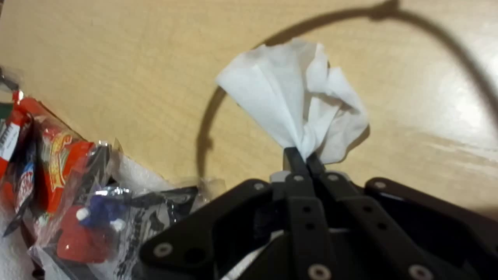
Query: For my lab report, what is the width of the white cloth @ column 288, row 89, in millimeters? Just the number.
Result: 51
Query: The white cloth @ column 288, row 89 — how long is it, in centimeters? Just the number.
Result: 8
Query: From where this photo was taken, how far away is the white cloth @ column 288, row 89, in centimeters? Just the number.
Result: 15
